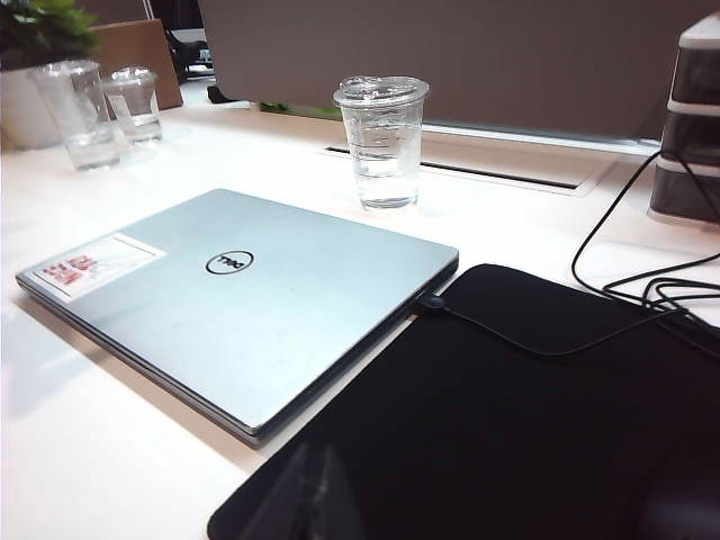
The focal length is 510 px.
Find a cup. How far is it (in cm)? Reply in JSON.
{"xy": [383, 140], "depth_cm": 49.8}
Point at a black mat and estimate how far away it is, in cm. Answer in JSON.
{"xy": [506, 417], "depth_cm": 28.0}
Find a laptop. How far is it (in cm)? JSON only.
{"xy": [237, 293], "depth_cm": 39.3}
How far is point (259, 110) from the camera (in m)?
1.021
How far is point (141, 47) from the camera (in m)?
1.038
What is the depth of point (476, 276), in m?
0.404
